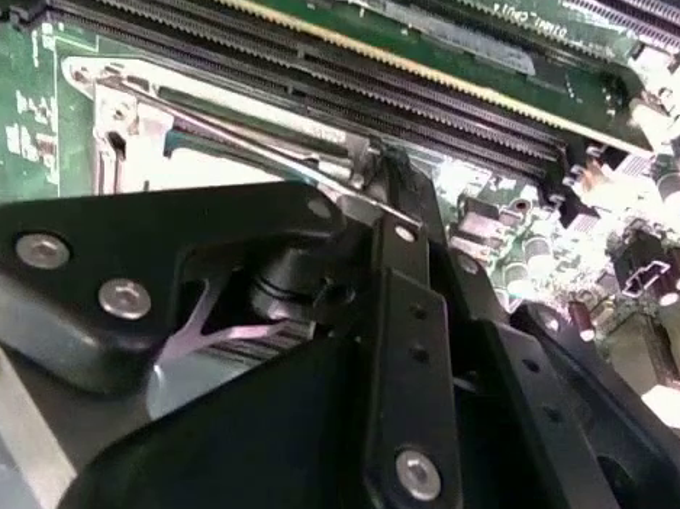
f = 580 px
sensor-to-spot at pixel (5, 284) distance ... 7.0 centimeters.
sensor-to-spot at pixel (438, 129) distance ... 14.7 centimeters.
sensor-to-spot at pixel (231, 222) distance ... 9.8 centimeters.
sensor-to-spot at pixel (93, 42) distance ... 14.5 centimeters.
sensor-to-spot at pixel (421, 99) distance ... 14.1 centimeters.
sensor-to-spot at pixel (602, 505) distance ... 7.2 centimeters.
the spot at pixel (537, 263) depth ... 17.1 centimeters.
